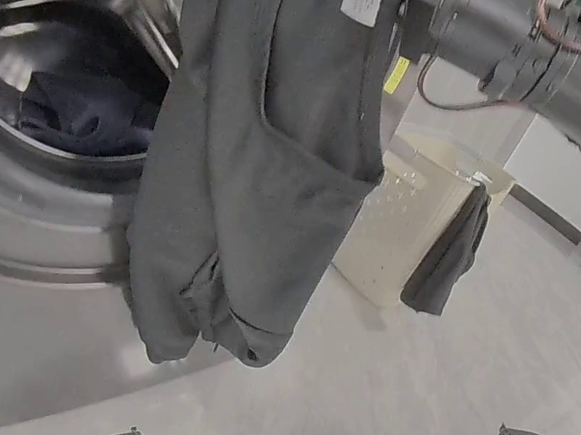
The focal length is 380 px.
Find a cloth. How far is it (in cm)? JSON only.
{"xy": [427, 292], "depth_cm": 70.3}
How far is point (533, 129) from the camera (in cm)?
215.5
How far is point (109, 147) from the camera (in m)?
0.36
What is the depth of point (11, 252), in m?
0.25
